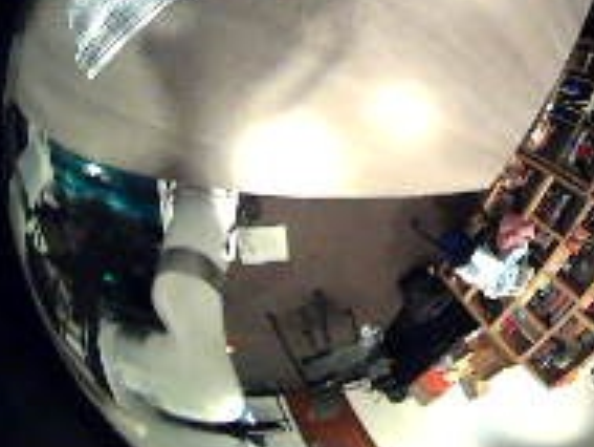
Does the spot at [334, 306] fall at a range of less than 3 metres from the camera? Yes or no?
Yes.
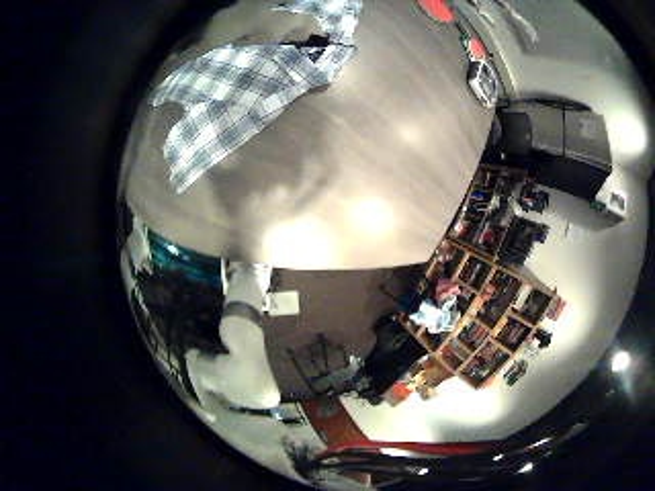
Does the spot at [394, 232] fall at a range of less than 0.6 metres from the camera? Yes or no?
Yes.
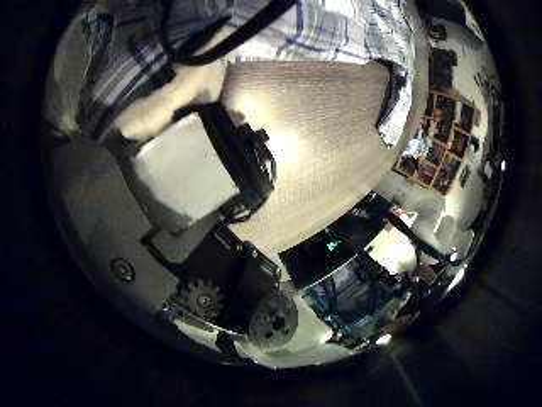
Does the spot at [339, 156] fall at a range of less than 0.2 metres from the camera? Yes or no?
Yes.
